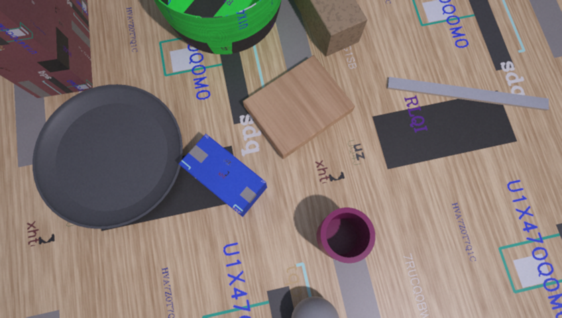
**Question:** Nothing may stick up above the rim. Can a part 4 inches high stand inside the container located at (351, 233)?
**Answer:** No.

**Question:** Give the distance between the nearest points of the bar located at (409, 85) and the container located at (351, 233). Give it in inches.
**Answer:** 5 inches.

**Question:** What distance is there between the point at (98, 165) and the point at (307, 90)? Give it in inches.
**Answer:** 8 inches.

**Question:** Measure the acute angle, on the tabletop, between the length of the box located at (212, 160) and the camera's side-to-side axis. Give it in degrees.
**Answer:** 39 degrees.

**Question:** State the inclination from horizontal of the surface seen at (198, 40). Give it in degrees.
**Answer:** 84 degrees.

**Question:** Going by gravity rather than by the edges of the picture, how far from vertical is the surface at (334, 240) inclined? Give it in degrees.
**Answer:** 90 degrees.

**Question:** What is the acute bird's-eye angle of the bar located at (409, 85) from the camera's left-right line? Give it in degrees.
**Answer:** 8 degrees.

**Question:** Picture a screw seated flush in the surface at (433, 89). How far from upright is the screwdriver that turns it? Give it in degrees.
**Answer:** 1 degree.

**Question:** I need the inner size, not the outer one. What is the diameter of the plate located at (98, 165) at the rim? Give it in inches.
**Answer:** 5 inches.

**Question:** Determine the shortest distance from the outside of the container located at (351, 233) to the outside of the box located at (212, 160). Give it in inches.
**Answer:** 2 inches.

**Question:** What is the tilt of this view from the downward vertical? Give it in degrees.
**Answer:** 14 degrees.

